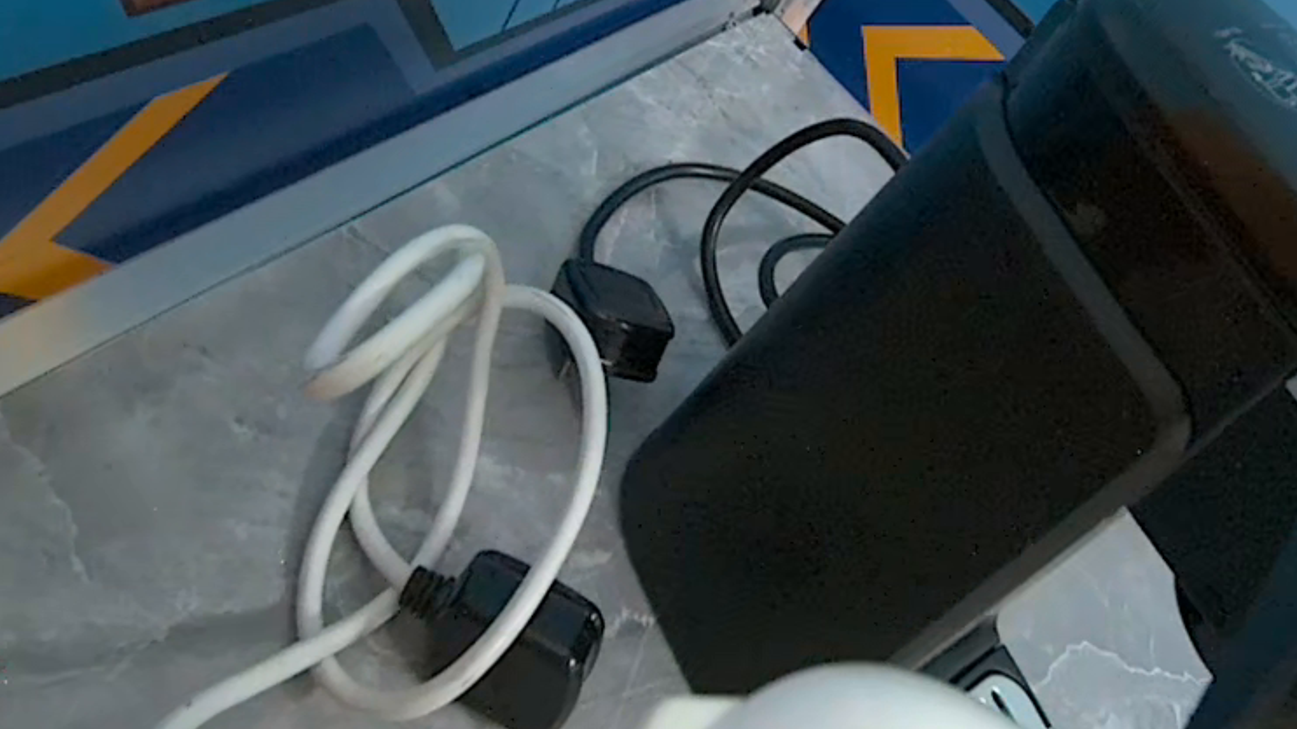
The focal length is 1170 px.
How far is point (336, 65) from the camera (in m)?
0.406
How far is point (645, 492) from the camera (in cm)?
40.0
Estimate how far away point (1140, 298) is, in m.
0.274
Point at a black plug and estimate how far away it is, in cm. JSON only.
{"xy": [612, 296], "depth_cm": 41.9}
